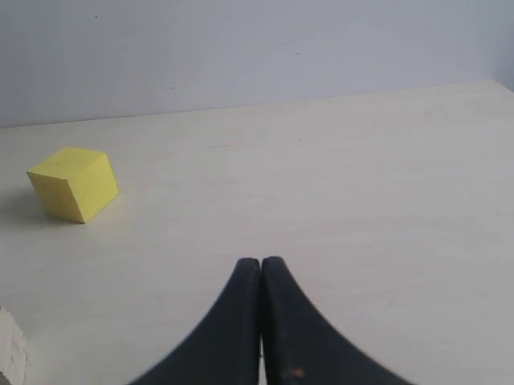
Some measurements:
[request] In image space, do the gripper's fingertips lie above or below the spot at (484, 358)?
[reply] above
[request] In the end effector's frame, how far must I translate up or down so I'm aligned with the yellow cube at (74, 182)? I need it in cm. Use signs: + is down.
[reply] 8.0
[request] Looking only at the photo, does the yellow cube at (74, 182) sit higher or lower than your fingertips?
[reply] higher
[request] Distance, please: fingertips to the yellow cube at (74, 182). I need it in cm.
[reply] 36.0
